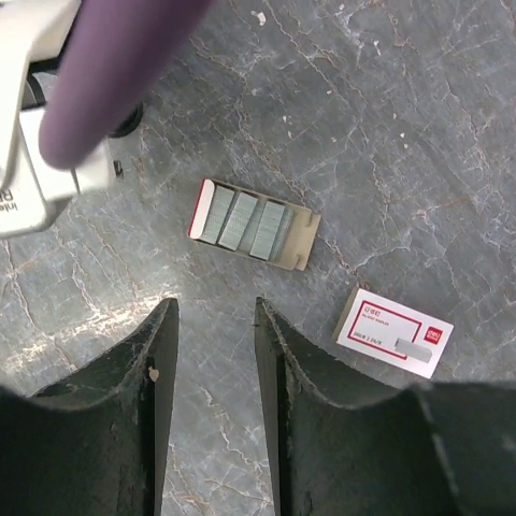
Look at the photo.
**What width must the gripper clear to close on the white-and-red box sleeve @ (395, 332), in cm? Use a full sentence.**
The real width of the white-and-red box sleeve @ (395, 332) is roughly 3.9 cm.

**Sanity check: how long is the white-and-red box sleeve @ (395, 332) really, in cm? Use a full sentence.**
The object referred to as the white-and-red box sleeve @ (395, 332) is roughly 7.1 cm long.

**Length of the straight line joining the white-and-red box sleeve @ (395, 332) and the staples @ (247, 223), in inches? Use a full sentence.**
From the white-and-red box sleeve @ (395, 332) to the staples @ (247, 223) it is 4.7 in.

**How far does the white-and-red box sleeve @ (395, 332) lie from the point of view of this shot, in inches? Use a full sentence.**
Measured from the camera, the white-and-red box sleeve @ (395, 332) is 10.7 in away.

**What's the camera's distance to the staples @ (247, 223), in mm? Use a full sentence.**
From the viewpoint of this photo, the staples @ (247, 223) is 267 mm away.

